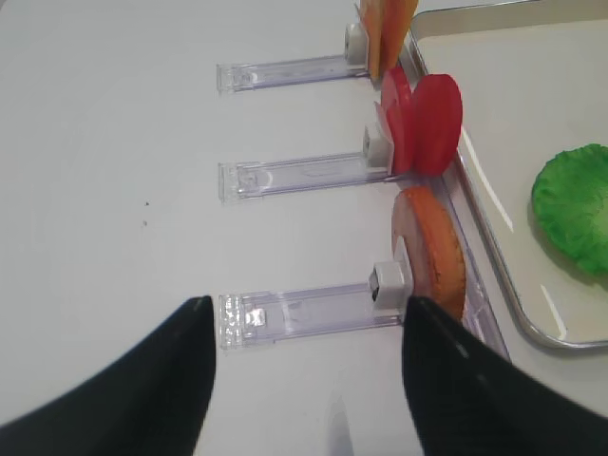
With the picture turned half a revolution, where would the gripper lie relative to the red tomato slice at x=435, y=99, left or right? right
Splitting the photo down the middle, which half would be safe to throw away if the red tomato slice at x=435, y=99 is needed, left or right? left
